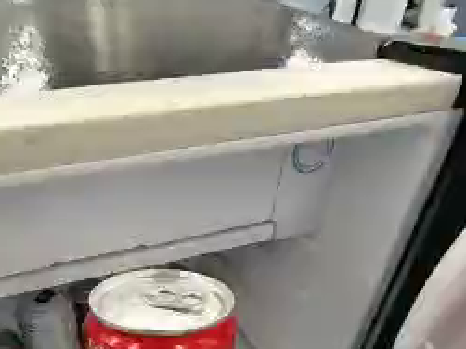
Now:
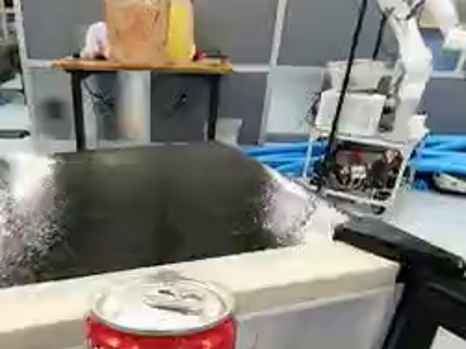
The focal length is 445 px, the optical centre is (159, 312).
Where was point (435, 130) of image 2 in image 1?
[462, 30]
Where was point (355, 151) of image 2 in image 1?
hidden
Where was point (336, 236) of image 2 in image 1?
[381, 54]
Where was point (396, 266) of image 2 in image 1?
[457, 81]
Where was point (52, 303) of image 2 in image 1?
[19, 109]
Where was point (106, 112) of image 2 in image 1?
hidden
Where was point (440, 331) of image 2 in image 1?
out of view
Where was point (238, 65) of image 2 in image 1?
out of view
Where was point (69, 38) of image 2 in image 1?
out of view
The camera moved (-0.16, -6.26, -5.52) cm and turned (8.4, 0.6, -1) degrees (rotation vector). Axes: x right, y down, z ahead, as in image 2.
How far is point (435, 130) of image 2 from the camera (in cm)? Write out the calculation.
In image 1: (462, 30)
Lens distortion: too large to triangulate
Depth ~ 331.2 cm
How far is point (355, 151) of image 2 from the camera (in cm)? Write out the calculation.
In image 1: hidden, so can't triangulate
Depth ~ 263.6 cm
